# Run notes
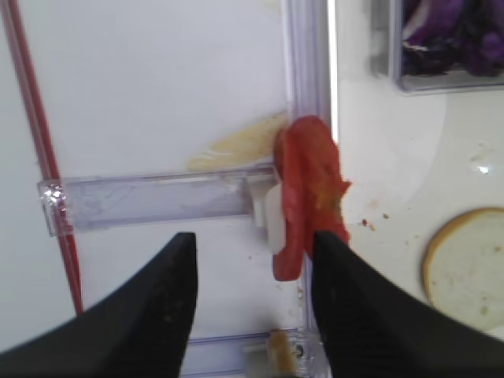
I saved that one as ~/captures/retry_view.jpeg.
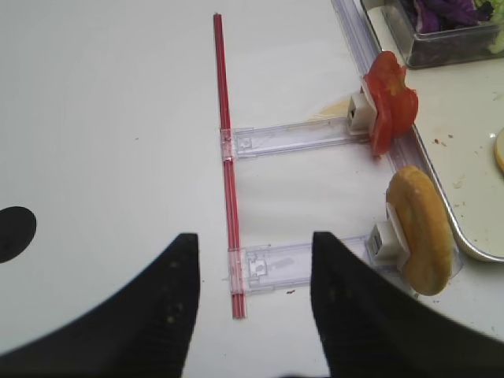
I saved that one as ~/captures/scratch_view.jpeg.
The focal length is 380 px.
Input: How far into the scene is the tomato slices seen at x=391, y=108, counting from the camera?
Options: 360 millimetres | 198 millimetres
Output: 360 millimetres
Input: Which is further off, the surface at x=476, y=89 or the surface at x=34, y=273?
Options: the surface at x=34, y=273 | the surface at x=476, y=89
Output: the surface at x=476, y=89
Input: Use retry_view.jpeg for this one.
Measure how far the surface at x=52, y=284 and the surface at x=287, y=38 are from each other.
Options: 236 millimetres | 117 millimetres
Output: 236 millimetres
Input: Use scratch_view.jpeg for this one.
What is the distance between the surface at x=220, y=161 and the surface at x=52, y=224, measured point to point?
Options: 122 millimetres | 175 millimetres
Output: 175 millimetres
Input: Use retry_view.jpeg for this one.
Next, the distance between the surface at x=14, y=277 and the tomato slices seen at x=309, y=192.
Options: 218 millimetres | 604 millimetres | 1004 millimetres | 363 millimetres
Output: 218 millimetres
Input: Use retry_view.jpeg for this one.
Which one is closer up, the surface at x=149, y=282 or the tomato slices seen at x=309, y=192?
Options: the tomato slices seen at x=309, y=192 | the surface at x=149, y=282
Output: the surface at x=149, y=282
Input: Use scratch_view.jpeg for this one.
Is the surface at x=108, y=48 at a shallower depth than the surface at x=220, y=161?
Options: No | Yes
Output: No
